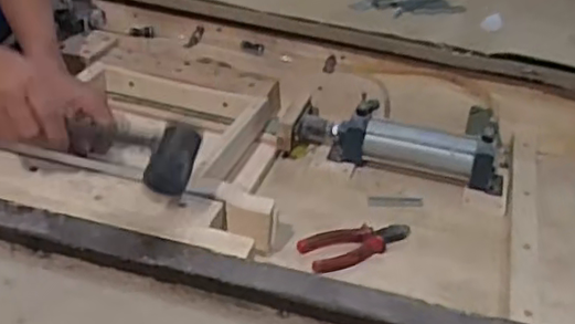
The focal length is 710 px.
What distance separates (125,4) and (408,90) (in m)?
0.52

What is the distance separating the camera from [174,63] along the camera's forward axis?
116.2 centimetres

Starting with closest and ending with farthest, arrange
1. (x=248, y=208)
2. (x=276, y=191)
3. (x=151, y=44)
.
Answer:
(x=248, y=208) → (x=276, y=191) → (x=151, y=44)

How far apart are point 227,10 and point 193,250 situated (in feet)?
1.90

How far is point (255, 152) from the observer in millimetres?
1060

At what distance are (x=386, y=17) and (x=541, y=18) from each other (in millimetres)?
268

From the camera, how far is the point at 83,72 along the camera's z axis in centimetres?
110.1

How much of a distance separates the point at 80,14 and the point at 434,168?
650 millimetres

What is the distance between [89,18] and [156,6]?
0.11 metres

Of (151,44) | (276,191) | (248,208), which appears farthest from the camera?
(151,44)

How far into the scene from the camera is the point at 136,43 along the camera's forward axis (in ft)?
3.95

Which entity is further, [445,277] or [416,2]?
[416,2]

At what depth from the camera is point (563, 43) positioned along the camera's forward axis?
1092 mm

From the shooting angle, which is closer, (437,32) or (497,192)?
(497,192)

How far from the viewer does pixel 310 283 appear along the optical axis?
2.346 feet

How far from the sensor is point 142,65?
1.16m

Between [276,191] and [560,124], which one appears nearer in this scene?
[276,191]

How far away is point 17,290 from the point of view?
60.9cm

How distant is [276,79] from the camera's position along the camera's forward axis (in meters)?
1.16

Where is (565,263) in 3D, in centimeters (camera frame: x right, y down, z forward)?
(36.0, 13.1, 89.6)

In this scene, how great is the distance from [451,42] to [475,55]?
0.04 meters

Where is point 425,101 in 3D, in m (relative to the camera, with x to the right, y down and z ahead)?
(0.221, -0.097, 1.119)

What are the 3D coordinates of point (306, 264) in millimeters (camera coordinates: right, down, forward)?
(23, 125, 859)
